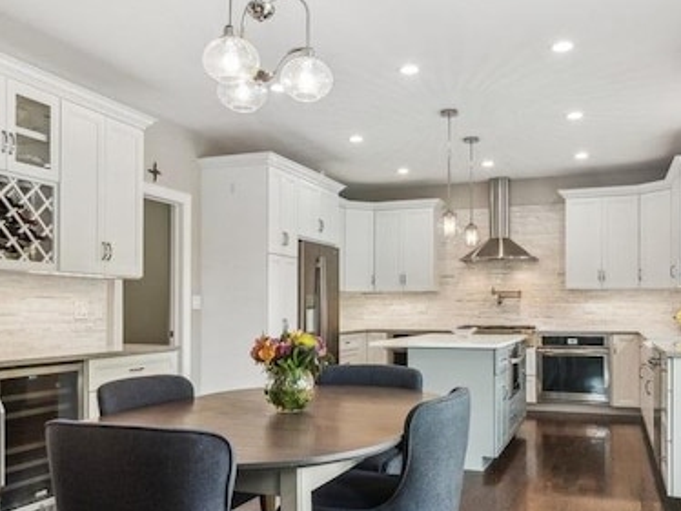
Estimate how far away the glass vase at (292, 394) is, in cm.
232.0
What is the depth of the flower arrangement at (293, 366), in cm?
232.2
